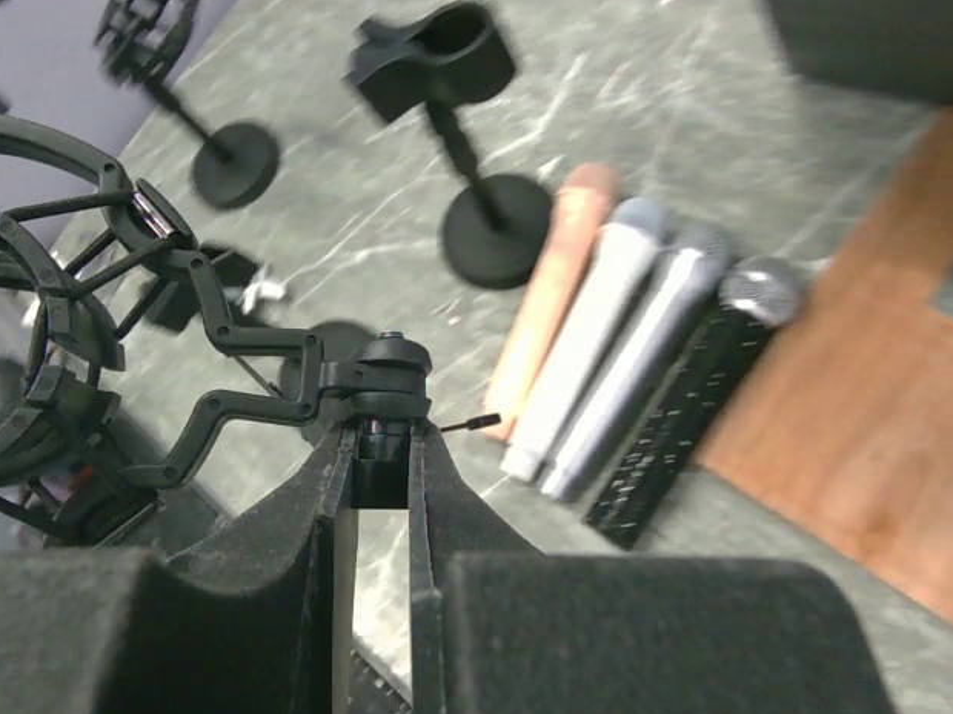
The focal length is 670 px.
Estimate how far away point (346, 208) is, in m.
0.667
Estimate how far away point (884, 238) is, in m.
0.465
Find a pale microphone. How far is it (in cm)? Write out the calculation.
Position in the image: (632, 237)
Edge pixels: (507, 474), (652, 200)
Size in the image = √((652 − 507)² + (474 − 200)²) = 310 px
Actual size ≈ 23.6 cm
Depth = focal length × actual size / size in the image = 670 × 23.6 / 310 = 51.0 cm
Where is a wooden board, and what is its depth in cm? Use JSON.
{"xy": [881, 436], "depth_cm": 42.7}
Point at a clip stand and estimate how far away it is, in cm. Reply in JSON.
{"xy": [434, 62], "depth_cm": 37.5}
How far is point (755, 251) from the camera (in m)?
0.507
